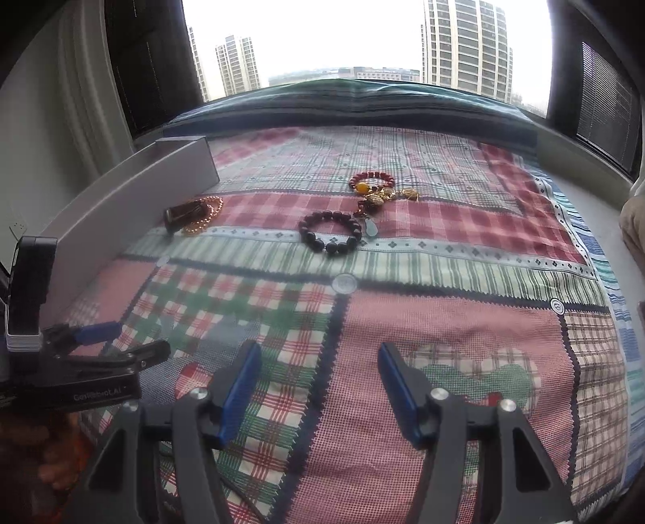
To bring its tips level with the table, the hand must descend 5.7 centimetres.
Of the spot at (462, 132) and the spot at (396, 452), the spot at (396, 452) is lower.
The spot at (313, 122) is 2.4 centimetres above the table.
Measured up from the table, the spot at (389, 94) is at 9.9 centimetres.
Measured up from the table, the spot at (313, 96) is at 9.4 centimetres.
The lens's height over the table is 17.8 centimetres.
